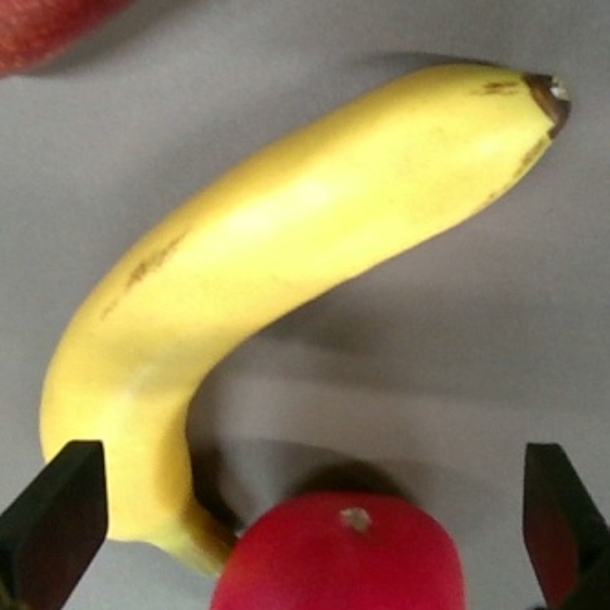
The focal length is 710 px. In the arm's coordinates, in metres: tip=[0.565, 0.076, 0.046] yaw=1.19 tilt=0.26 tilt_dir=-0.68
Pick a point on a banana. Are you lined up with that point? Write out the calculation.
Banana: at (380, 176)
Going straight down, the gripper lands at: (338, 363)
Offset right in the picture ≈ 0.015 m
Offset up in the picture ≈ 0.070 m
Picture right, in the arm's axes = (cos(yaw), sin(yaw)) = (cos(1.19), sin(1.19)) = (0.372, 0.928)
Picture up, in the arm's axes = (-sin(yaw), cos(yaw)) = (-0.928, 0.372)
Move = offset right * picture right + offset up * picture up = 0.015 * (0.372, 0.928) + 0.070 * (-0.928, 0.372) = (-0.059, 0.040) m
Target = tip + move = (0.565, 0.076) + (-0.059, 0.040) = (0.506, 0.116) m
Distance to move = sqrt((-0.059)^2 + 0.040^2) = 0.071 m
Lined up (within 0.02 m)? 0.071 >= 0.02, so no
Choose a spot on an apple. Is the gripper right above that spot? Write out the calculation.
Apple: at (336, 566)
Going straight down, the gripper lands at: (338, 363)
Offset right in the picture ≈ 0.003 m
Offset up in the picture ≈ -0.032 m
Picture right, in the arm's axes = (cos(yaw), sin(yaw)) = (cos(1.19), sin(1.19)) = (0.372, 0.928)
Picture up, in the arm's axes = (-sin(yaw), cos(yaw)) = (-0.928, 0.372)
Move = offset right * picture right + offset up * picture up = 0.003 * (0.372, 0.928) + (-0.032) * (-0.928, 0.372) = (0.031, -0.009) m
Target = tip + move = (0.565, 0.076) + (0.031, -0.009) = (0.596, 0.067) m
Distance to move = sqrt(0.031^2 + (-0.009)^2) = 0.032 m
Lined up (within 0.02 m)? 0.032 >= 0.02, so no
